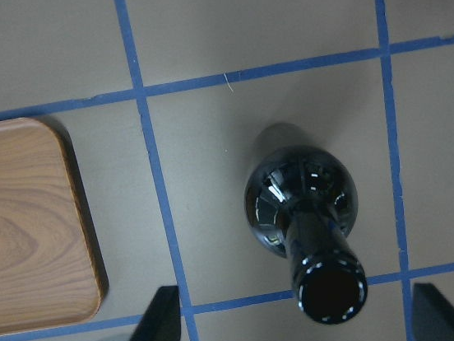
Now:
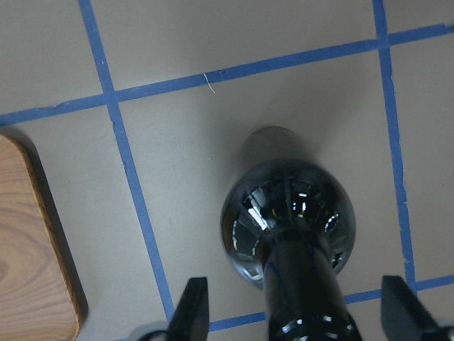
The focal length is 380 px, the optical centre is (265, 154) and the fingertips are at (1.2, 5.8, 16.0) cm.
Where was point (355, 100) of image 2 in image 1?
[358, 101]
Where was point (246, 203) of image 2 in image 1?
[266, 182]
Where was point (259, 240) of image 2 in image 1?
[278, 210]
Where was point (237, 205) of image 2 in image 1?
[258, 184]
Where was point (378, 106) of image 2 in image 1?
[379, 108]
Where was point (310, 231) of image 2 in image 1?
[321, 201]
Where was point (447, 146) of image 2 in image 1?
[439, 146]
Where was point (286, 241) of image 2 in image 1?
[303, 208]
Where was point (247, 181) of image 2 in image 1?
[266, 164]
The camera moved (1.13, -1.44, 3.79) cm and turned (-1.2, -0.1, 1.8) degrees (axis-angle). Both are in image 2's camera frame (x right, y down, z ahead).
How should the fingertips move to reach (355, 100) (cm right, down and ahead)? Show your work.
In image 1: (358, 101)
Lens distortion: small, but the parallax is too slight for a reliable depth
Estimated depth ≈ 33.9 cm
Right of the camera = (x − centre x) × depth ÷ focal length = (355 − 265) × 33.9 ÷ 380 = 8.0 cm
Down from the camera = (y − centre y) × depth ÷ focal length = (100 − 154) × 33.9 ÷ 380 = -4.8 cm
From the fingertips = (right, down, depth) − fingertips = (8.0, -4.8, 33.9) − (1.2, 5.8, 16.0) = (6.8, -10.6, 17.9) cm
Would the fingertips close on that exact spot? no
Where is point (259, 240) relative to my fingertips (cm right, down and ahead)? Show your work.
In image 1: (278, 210)
Lens distortion: small
Corrected for the turn = (278, 210) rotated by (1.2, 0.1, -1.8) degrees = (280, 201)
Shift in y = 201 − 240 = -39 px
Pixels from centre = 201 − 154 = 47 px
Depth = (focal length × move down − pixels from centre × move ahead) ÷ shift = (380 × (-1.44) − 47 × 3.79) ÷ (-39) = (-547.2 − 178.13) ÷ (-39) = -725.33 ÷ (-39) = 18.6 cm
Right of the camera = (x − centre x) × depth ÷ focal length = (259 − 265) × 18.6 ÷ 380 = -0.3 cm
Down from the camera = (y − centre y) × depth ÷ focal length = (240 − 154) × 18.6 ÷ 380 = 4.2 cm
From the fingertips = (right, down, depth) − fingertips = (-0.3, 4.2, 18.6) − (1.2, 5.8, 16.0) = (-1.5, -1.6, 2.6) cm
Would the fingertips close on that exact spot? no
